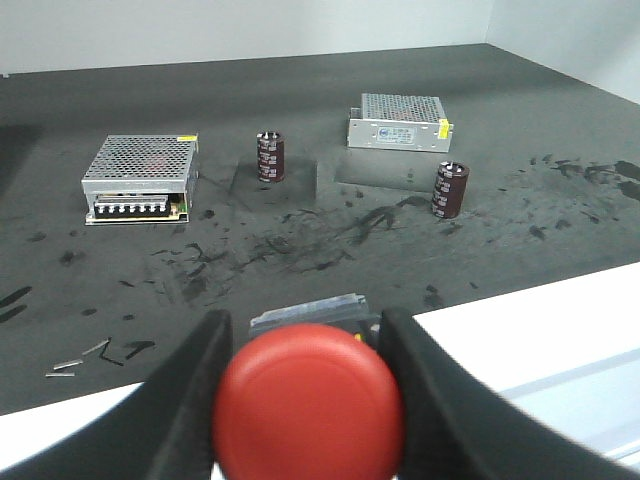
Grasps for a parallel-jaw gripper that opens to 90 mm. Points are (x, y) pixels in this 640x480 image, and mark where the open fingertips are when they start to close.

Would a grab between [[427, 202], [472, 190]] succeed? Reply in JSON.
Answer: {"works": true}

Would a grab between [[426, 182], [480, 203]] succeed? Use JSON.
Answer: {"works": true}

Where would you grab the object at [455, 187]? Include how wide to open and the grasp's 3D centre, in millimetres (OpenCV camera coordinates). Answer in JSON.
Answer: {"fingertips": [[422, 190], [474, 200]], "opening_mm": 51, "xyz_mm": [141, -23, 503]}

